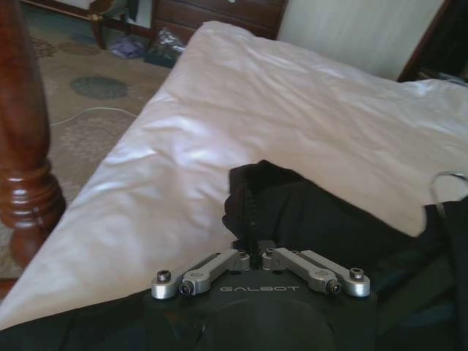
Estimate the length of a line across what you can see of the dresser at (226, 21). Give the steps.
Physical span ≈ 118.3 cm
Opposite edges: (151, 21), (281, 21)
Span in the image = 281 - 151 = 130 px
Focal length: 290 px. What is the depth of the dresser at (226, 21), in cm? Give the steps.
Distance = focal length * physical span / span in the image = 290 * 118.3 / 130 = 263.9 cm
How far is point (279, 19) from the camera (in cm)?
260.5
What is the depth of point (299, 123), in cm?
65.0
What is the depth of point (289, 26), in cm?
307.6
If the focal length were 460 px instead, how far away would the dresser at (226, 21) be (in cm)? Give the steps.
Distance = focal length * physical span / span in the image = 460 * 118.3 / 130 = 418.6 cm
